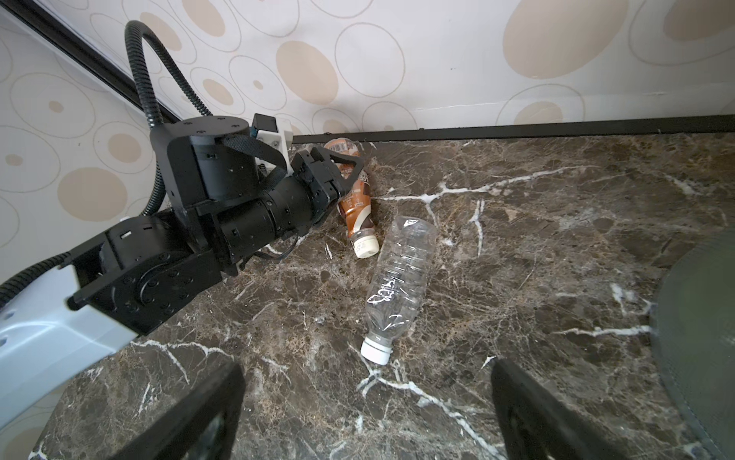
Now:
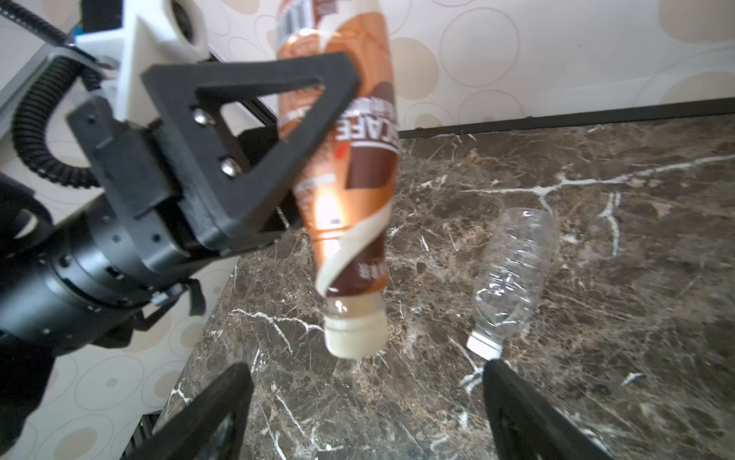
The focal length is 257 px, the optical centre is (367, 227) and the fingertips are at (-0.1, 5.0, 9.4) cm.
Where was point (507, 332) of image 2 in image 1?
[397, 332]
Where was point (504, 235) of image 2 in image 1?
[393, 242]
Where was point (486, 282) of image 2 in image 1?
[375, 288]
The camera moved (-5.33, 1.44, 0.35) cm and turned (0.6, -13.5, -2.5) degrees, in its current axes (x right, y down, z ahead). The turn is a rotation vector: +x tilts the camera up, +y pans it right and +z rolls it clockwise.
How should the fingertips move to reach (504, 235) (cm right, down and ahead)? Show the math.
Same point in image 1: (393, 242)
Lens distortion: small
With the camera's turn undone = (393, 242) rotated by (-0.6, 13.5, 2.5) degrees = (456, 248)
Shift in x = 456 - 504 = -48 px
Pixels from centre = 456 - 367 = 89 px
Depth = (focal length · move right - pixels from centre · move ahead) / shift = (257 · (-5.33) - 89 · 0.35) / (-48) = (-1369.81 - 31.15) / (-48) = -1400.96 / (-48) = 29.2 cm
Right of the camera = (x - centre x) · depth / focal length = (504 - 367) · 29.2 / 257 = 15.6 cm
Down from the camera = (y - centre y) · depth / focal length = (235 - 227) · 29.2 / 257 = 0.9 cm
From the fingertips = (right, down, depth) - fingertips = (15.6, 0.9, 29.2) - (-0.1, 5.0, 9.4) = (15.7, -4.1, 19.8) cm
If I closed now, would that point be between the fingertips? no
